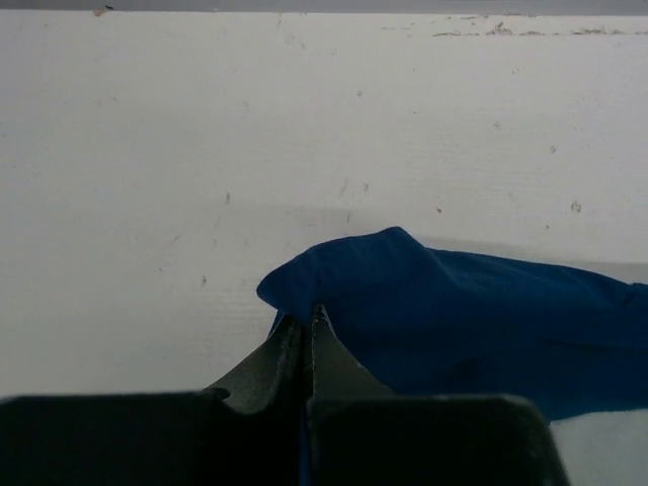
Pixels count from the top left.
the surface at (443, 230) camera depth: 28.1 cm.
estimated depth of the surface at (110, 272): 28.3 cm.
range offset the surface at (115, 146) behind the surface at (352, 385): 22.4 cm.
the surface at (443, 230) distance from the surface at (115, 146): 25.6 cm.
depth of the surface at (69, 196): 29.6 cm.
distance from camera to the surface at (21, 197): 29.7 cm.
